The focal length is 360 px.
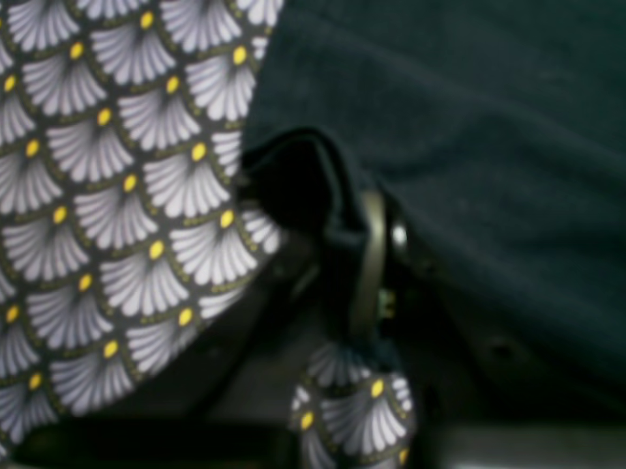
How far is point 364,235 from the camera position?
0.098m

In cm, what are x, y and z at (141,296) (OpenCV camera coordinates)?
(-6.3, 2.3, 14.0)

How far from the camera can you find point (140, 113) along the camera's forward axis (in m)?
0.145

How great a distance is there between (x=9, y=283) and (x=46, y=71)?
8.2 cm

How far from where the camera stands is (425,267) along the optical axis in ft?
0.276

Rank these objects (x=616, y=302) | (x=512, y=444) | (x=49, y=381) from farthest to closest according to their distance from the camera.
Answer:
(x=49, y=381), (x=616, y=302), (x=512, y=444)

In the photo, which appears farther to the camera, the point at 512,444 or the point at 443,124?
the point at 443,124

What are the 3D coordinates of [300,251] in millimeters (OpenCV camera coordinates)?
(-3, 4, 94)

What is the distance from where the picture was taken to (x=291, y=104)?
0.457 ft

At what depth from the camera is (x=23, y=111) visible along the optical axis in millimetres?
148

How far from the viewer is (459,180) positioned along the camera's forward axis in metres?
0.126

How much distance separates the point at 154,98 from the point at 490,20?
0.134m

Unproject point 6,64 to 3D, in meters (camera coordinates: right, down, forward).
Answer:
(-0.117, -0.066, 0.150)

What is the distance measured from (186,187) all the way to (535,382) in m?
0.128

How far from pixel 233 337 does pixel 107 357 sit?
0.325 ft

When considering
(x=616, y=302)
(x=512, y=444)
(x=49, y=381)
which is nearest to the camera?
(x=512, y=444)

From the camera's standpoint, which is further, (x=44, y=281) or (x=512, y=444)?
(x=44, y=281)

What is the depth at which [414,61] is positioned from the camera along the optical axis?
13.6 cm

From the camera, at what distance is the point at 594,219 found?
0.119 m

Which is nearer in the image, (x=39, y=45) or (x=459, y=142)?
(x=459, y=142)

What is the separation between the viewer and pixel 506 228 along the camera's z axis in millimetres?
122

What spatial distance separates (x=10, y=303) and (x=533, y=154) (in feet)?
0.673

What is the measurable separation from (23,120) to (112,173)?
41mm
